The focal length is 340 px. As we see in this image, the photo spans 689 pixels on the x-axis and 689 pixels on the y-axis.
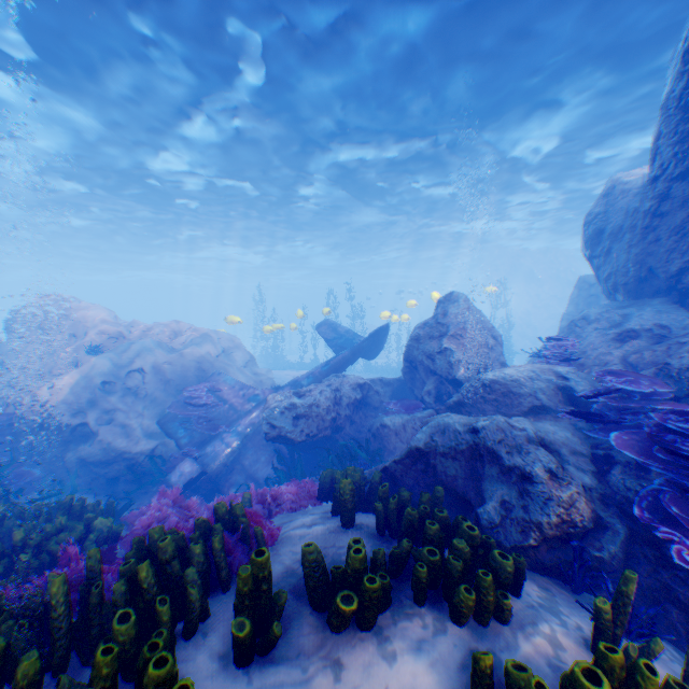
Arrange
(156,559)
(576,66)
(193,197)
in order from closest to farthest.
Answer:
(156,559), (576,66), (193,197)

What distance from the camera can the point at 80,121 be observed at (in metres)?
14.3

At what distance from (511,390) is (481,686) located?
5.41 meters

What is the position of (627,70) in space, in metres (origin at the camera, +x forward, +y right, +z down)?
(11.59, 9.51, -9.22)

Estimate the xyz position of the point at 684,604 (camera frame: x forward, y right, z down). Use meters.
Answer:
(3.59, 3.54, 2.71)

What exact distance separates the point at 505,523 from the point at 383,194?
72.0 feet

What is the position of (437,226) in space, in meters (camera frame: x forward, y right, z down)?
(29.89, 8.08, -10.23)

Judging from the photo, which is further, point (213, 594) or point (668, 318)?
point (668, 318)

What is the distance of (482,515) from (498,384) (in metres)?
3.49

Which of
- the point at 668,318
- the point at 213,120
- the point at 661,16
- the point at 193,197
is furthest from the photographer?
the point at 193,197

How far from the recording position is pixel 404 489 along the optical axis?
507 cm

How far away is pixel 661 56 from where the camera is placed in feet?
36.1

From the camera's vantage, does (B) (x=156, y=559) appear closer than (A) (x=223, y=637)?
No

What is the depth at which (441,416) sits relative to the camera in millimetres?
5523

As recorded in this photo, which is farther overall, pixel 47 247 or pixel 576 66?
pixel 47 247

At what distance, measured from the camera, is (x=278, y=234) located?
32.2m

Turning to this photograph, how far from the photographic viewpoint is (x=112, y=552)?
434 cm

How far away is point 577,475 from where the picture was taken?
179 inches

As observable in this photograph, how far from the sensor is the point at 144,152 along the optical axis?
16.9 metres

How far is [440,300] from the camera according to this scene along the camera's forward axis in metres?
10.3

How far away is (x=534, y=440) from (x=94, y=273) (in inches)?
2696

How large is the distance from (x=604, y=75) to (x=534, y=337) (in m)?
28.5

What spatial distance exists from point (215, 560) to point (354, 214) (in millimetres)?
26323
